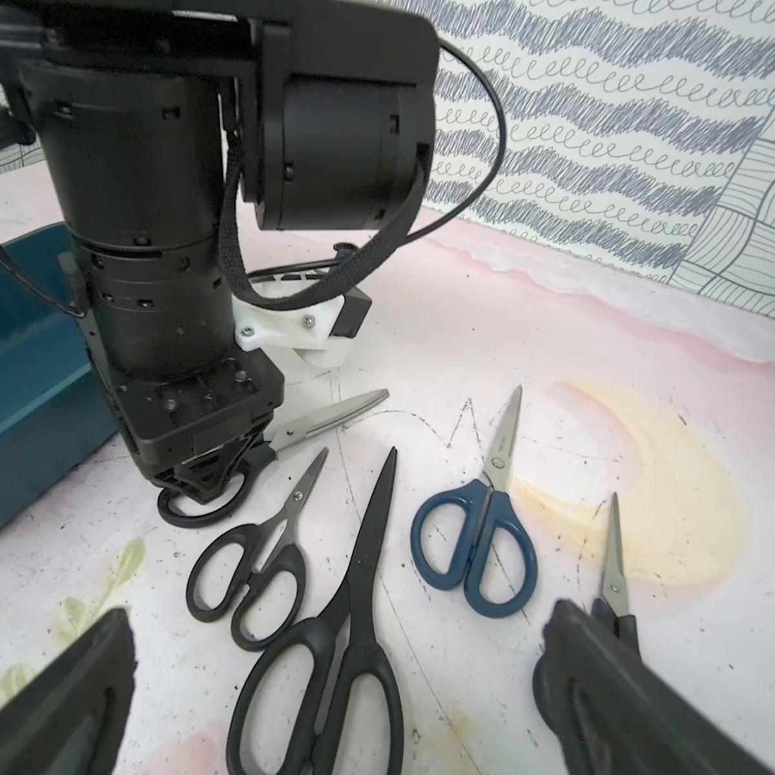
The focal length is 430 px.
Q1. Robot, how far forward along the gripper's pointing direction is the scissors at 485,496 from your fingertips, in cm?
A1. 14.1

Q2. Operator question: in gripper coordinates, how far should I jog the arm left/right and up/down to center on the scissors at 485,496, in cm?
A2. right 8.8, down 8.6

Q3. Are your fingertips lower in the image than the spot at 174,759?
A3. no

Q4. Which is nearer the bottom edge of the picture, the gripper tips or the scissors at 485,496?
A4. the gripper tips

